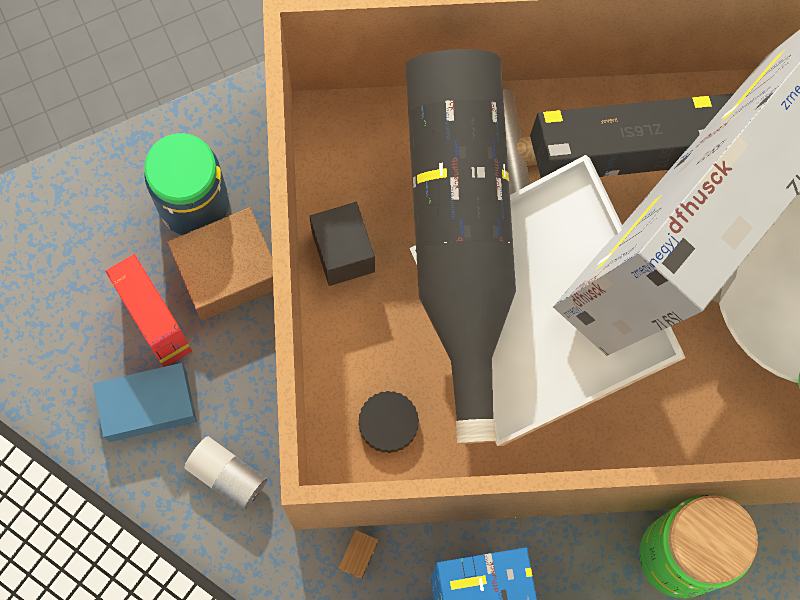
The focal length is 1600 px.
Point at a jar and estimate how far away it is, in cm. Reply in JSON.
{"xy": [698, 546], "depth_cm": 118.7}
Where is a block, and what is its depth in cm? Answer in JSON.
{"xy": [342, 243], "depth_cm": 133.5}
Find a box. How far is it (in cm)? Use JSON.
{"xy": [148, 310], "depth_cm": 128.7}
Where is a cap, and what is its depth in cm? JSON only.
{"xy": [388, 421], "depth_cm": 133.5}
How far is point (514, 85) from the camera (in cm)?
142.4
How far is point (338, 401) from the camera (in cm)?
135.2
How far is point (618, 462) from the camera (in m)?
1.34
